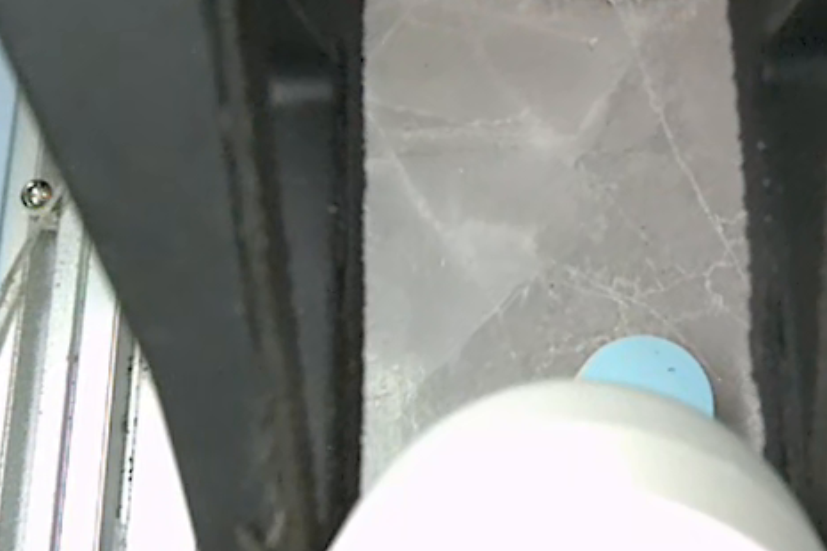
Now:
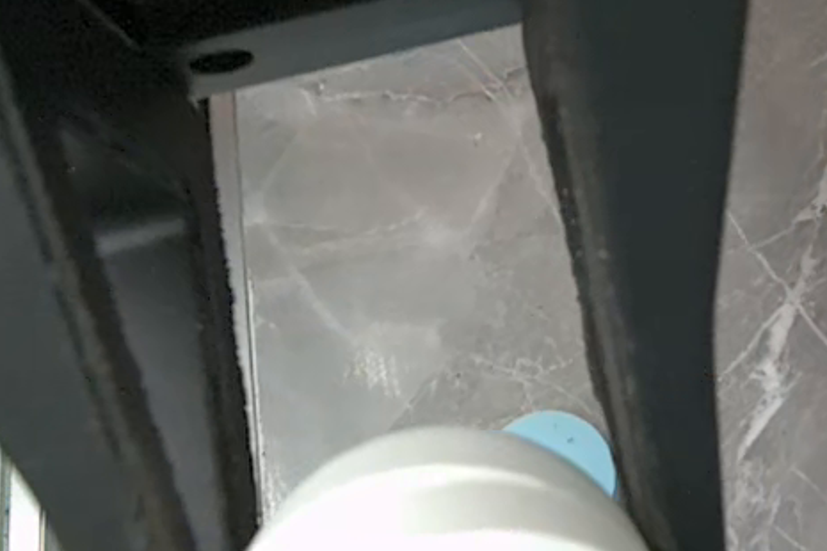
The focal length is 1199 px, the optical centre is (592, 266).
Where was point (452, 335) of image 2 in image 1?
[549, 243]
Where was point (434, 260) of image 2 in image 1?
[538, 163]
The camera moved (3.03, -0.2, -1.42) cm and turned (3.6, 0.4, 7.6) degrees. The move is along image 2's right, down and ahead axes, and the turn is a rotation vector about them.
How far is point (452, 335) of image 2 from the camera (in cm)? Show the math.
In image 1: (549, 243)
Lens distortion: small
Without the rotation = (549, 243) rotated by (-3.6, -0.4, -7.6) degrees = (543, 325)
Disparity in x = 543 - 452 = 91 px
Pixels from centre = 543 - 592 = -49 px
Depth = (focal length * move right - pixels from centre * move ahead) / disparity = (1199 * 3.03 - (-49) * (-1.42)) / 91 = (3632.97 - 69.58) / 91 = 3563.39 / 91 = 39.2 cm
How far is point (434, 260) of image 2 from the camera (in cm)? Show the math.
In image 1: (538, 163)
Lens distortion: small
Without the rotation = (538, 163) rotated by (-3.6, -0.4, -7.6) degrees = (522, 247)
Disparity in x = 522 - 434 = 88 px
Pixels from centre = 522 - 592 = -70 px
Depth = (focal length * move right - pixels from centre * move ahead) / disparity = (1199 * 3.03 - (-70) * (-1.42)) / 88 = (3632.97 - 99.4) / 88 = 3533.57 / 88 = 40.2 cm
